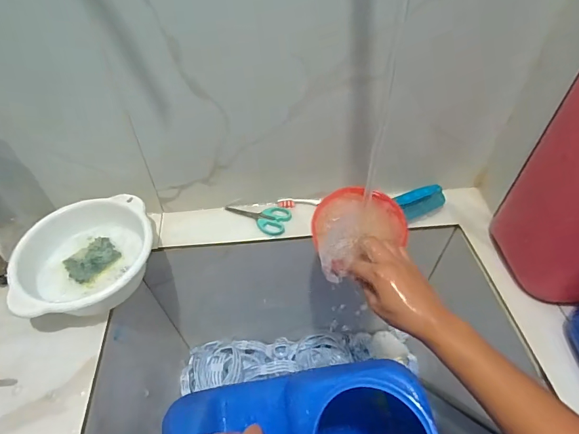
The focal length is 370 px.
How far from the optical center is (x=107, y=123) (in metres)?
0.55

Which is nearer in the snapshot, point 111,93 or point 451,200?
point 111,93

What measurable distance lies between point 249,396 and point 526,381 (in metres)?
0.30

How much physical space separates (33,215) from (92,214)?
10.3cm

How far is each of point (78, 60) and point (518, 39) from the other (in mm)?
620

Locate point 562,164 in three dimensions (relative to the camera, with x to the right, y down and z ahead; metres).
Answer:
(0.327, -0.063, 0.476)

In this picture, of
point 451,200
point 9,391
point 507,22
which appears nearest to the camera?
point 9,391

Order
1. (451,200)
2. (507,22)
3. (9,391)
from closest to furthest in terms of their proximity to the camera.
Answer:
(9,391)
(507,22)
(451,200)

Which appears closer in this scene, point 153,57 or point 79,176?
point 153,57

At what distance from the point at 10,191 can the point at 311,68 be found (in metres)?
0.51

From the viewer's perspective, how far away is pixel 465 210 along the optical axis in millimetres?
698

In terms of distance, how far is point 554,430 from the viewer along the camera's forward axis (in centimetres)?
31.7

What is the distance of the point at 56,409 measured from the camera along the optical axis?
0.46m

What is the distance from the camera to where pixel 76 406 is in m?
0.47

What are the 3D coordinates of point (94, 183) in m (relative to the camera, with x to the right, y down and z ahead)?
(-0.340, -0.059, 0.625)

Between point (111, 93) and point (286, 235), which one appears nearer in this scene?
point (111, 93)

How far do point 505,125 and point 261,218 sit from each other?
16.93 inches

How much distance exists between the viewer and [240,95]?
0.55 meters

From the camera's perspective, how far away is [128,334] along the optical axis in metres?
0.61

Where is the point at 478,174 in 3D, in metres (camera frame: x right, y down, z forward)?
(0.339, -0.078, 0.703)

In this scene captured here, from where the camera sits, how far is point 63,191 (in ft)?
2.07

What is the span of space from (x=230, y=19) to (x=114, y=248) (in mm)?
395

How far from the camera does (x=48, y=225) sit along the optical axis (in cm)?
57.8
